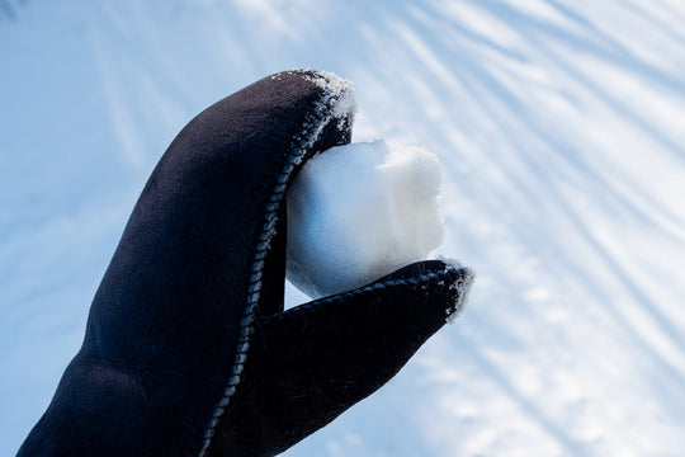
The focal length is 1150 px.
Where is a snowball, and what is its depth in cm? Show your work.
Pixel: (362, 215)
Opposite edges: (287, 272), (437, 158)
Apparent size = sqrt((437 - 287)**2 + (272 - 158)**2) = 188 px
Real size ~ 6.4 cm
Depth = focal length * real size / apparent size = 1150 * 6.4 / 188 = 39.1 cm
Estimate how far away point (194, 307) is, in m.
0.37
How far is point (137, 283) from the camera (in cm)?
37.9
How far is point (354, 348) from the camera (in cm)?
38.3
